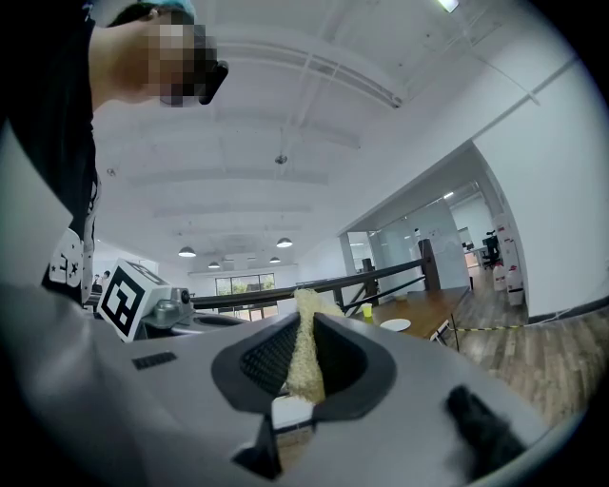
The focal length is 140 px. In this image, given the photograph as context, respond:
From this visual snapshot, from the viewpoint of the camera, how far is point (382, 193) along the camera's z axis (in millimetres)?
2343

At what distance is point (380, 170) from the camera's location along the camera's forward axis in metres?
2.307

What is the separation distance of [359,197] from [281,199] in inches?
94.69

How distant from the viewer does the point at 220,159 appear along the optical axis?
2.569 metres

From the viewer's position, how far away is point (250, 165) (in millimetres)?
2958

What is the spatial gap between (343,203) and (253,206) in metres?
2.770

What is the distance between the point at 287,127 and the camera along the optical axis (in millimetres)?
2156

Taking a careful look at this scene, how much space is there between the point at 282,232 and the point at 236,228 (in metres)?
1.804

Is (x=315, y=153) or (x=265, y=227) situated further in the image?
(x=265, y=227)

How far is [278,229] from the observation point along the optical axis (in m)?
5.621

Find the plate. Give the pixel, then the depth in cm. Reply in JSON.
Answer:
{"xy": [394, 325], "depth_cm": 59.7}

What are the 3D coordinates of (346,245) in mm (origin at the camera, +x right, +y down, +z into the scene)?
(1143, 57, 4210)

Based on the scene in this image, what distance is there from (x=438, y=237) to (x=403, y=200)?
4.381 ft

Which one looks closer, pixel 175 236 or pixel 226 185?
pixel 226 185

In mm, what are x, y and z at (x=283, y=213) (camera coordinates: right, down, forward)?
(-890, -1062, 4880)

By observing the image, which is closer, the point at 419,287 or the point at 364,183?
the point at 364,183

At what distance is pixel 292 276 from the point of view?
6631mm

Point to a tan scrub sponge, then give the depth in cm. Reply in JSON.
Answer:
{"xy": [305, 352], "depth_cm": 9.6}

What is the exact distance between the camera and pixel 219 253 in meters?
6.065
